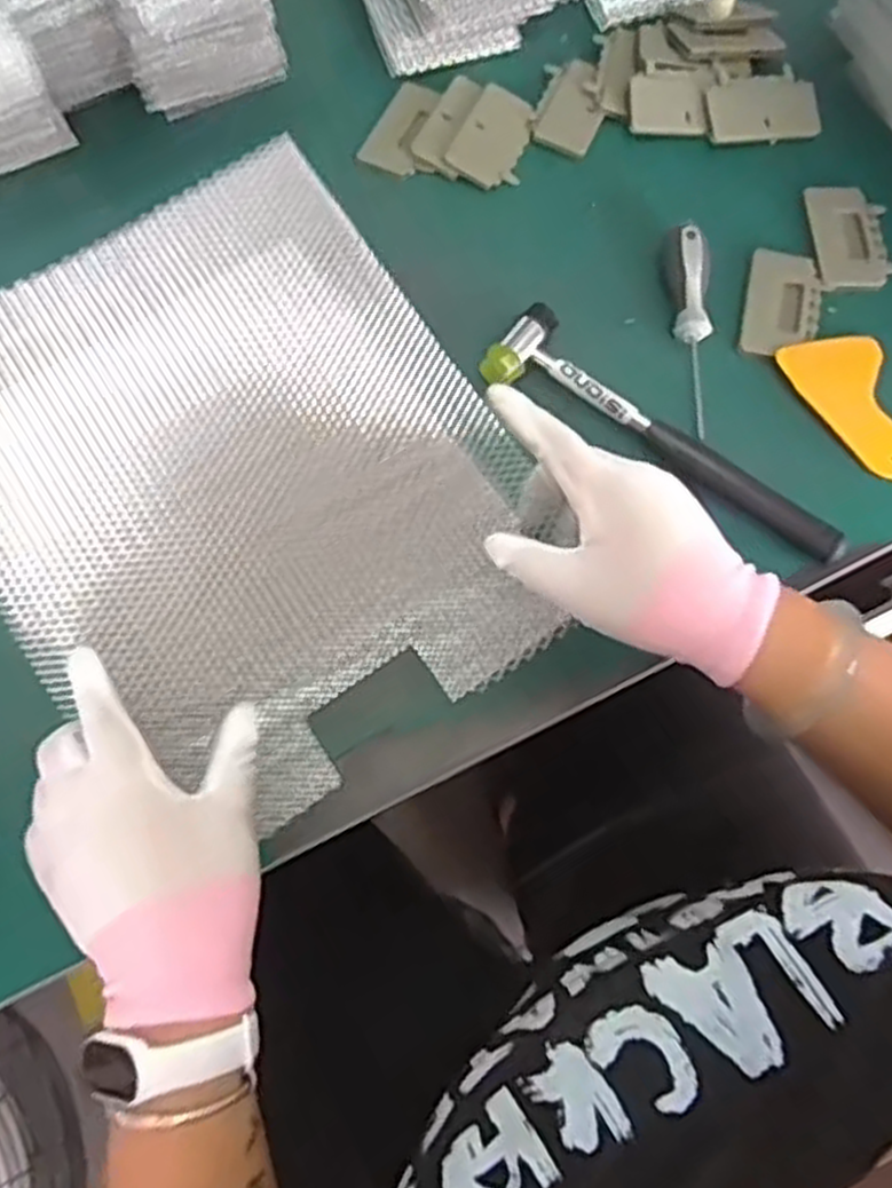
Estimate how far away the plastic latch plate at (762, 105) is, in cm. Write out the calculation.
Opposite edges: (707, 117), (818, 105)
Physical size: about 8.3 cm
Size in the image = sqrt((818 - 707)^2 + (117 - 105)^2) = 112 px
Focal length: about 900 px
Depth = focal length * physical size / size in the image = 900 * 8.3 / 112 = 66.7 cm
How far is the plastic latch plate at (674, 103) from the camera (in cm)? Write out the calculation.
Opposite edges: (627, 103), (705, 103)
Physical size: about 5.8 cm
Size in the image = 705 - 627 = 78 px
Depth = focal length * physical size / size in the image = 900 * 5.8 / 78 = 66.9 cm
